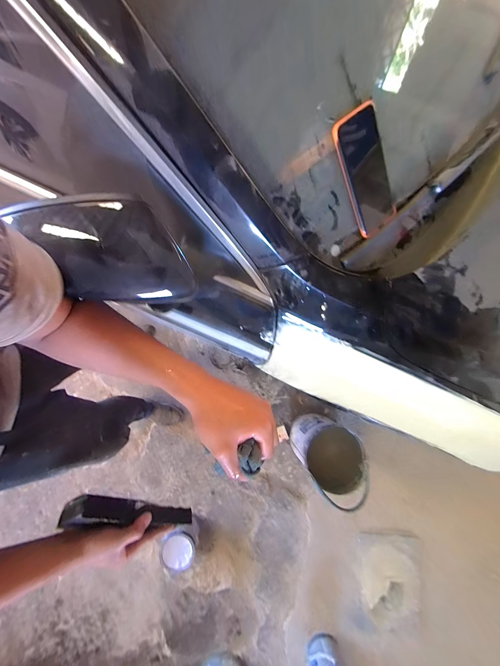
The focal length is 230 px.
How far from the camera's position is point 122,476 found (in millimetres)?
1252

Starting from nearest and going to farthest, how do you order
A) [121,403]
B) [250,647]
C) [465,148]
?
1. [465,148]
2. [121,403]
3. [250,647]

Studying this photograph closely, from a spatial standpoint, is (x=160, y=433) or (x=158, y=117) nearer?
(x=158, y=117)

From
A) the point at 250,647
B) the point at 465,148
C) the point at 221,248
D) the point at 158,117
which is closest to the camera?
the point at 158,117

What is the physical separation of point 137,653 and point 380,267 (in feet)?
6.471

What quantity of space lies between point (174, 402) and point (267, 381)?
53.2cm

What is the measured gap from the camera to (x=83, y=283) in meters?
0.280

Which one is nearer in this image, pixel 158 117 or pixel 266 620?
pixel 158 117

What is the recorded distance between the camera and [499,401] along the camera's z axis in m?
0.470

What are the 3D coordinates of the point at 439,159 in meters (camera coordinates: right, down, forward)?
(0.355, -0.325, 0.435)

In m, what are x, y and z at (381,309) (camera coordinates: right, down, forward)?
(0.222, -0.039, 0.393)

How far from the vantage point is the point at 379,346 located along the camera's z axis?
0.428m

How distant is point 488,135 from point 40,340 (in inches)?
34.32

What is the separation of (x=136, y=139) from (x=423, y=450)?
1.740 meters

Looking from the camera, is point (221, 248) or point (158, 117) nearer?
point (158, 117)

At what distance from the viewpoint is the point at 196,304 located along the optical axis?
1.512 ft

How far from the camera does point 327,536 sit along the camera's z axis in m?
1.271

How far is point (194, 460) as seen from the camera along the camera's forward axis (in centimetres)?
126.9

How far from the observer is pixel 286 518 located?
1.270 m

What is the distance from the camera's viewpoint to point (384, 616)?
1.226 meters

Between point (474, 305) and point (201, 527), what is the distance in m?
1.477

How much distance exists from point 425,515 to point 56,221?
183.1cm

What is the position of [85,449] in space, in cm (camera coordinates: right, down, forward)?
(-45.5, 32.3, 64.4)
